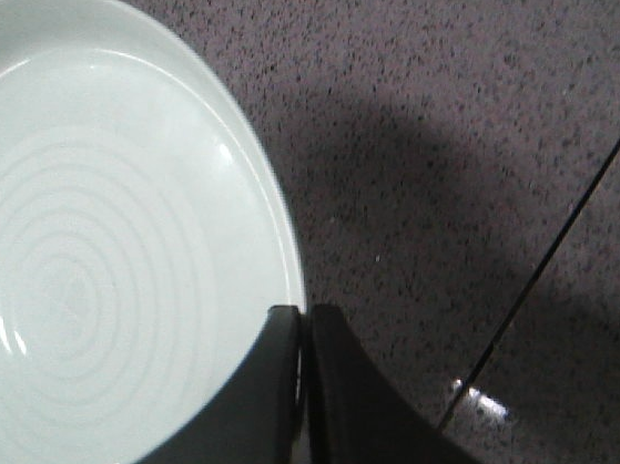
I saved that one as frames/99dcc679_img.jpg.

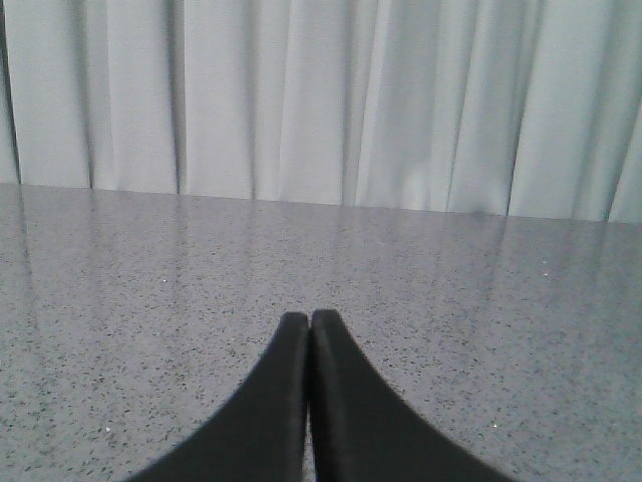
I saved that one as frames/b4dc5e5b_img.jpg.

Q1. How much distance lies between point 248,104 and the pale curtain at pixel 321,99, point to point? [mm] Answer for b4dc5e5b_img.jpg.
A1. approximately 110mm

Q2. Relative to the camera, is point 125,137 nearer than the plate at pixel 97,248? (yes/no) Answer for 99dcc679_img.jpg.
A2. no

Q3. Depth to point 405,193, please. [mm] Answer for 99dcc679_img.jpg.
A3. approximately 257mm

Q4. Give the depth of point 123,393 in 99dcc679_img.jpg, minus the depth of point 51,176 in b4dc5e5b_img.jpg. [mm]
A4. -671mm

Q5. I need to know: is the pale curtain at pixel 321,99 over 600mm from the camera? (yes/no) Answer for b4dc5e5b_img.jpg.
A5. yes

